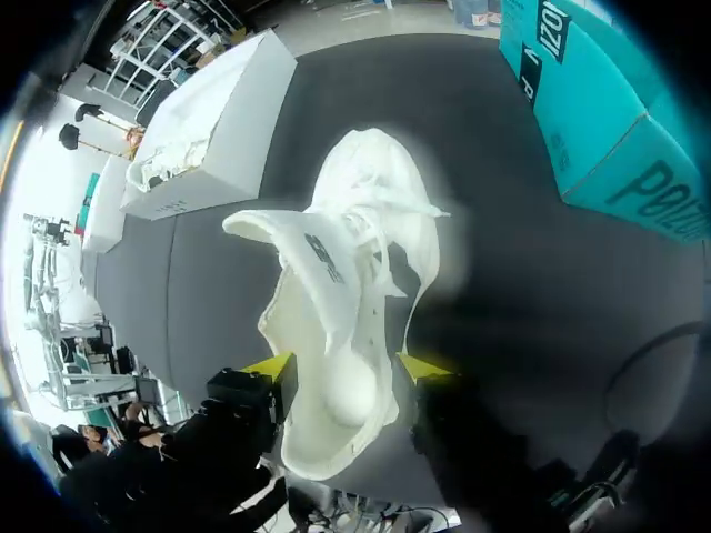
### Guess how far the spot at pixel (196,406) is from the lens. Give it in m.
0.312 m from the camera.

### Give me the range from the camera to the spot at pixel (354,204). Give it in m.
I'd say 0.139 m.

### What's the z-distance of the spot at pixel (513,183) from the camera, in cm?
It's roughly 18.0 cm from the lens.

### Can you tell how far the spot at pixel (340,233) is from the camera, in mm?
That's 120 mm.

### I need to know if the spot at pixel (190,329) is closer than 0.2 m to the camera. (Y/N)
N

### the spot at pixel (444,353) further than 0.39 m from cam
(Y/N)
N

